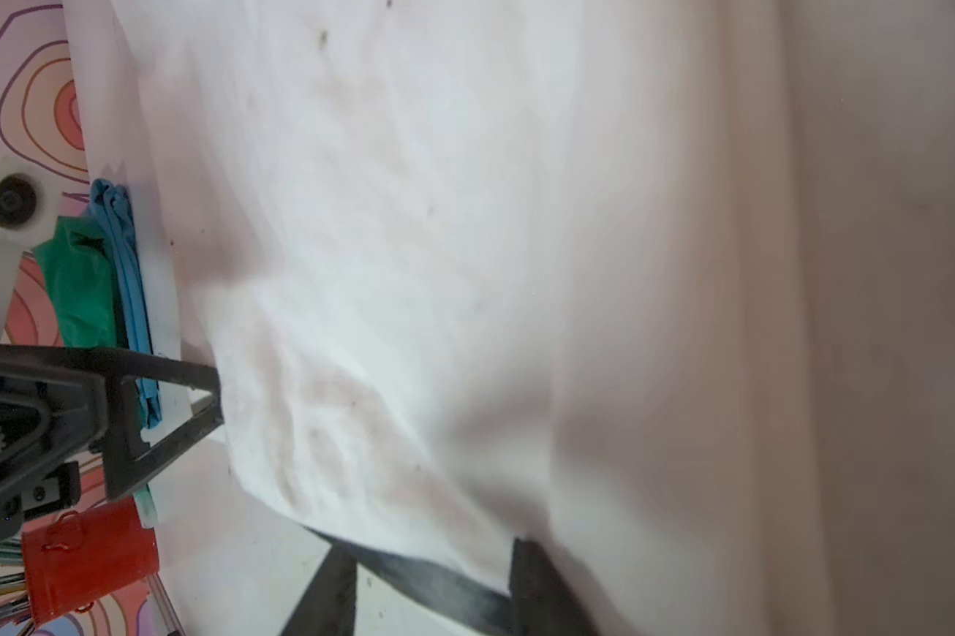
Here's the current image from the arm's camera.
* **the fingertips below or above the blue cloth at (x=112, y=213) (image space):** below
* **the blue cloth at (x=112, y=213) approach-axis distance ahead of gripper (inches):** 12.6
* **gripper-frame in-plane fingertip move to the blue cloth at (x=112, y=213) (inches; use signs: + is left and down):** (+9.9, +1.6)
